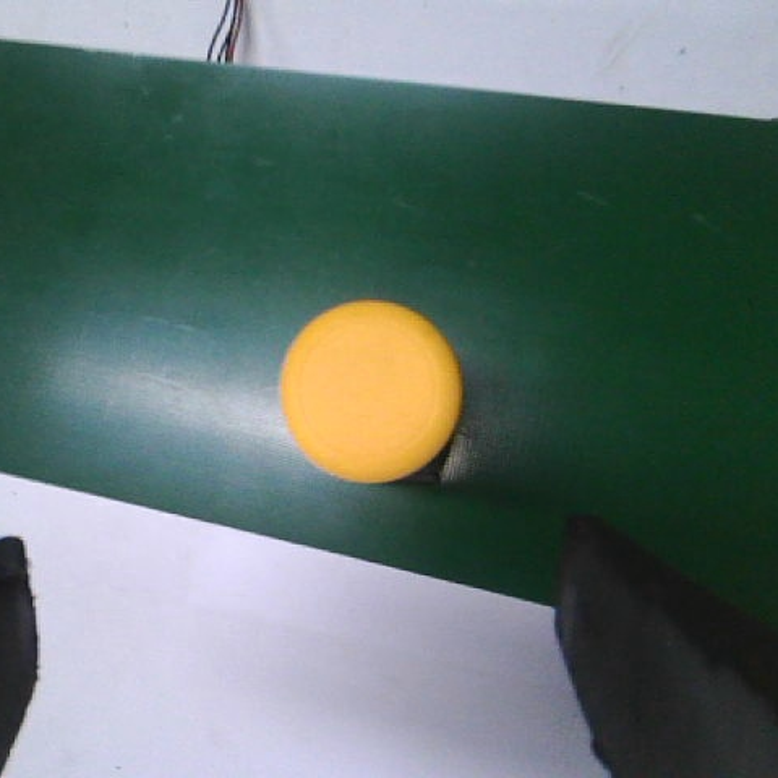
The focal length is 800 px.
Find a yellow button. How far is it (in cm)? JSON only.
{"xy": [373, 388], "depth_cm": 15.1}
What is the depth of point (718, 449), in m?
0.218
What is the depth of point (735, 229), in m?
0.226
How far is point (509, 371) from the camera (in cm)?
23.1
